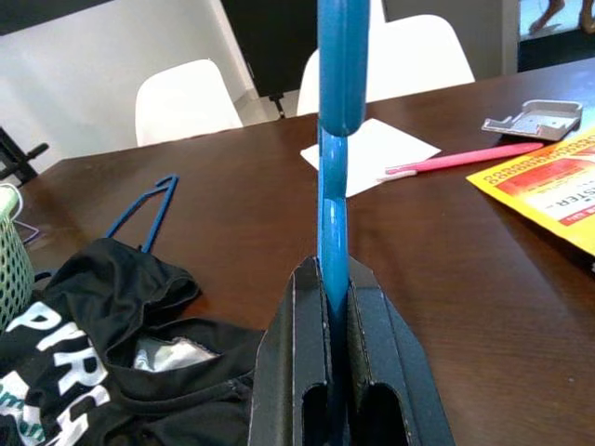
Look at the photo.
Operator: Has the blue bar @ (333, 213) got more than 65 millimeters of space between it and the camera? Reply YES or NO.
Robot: YES.
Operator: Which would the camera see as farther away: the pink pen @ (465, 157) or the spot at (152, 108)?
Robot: spot at (152, 108)
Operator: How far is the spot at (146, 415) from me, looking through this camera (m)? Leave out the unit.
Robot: 0.223
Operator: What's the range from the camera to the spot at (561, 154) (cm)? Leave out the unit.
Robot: 29.6
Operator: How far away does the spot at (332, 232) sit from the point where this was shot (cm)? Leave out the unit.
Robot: 8.7
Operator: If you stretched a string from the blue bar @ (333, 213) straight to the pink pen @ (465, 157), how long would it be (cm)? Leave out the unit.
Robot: 29.3
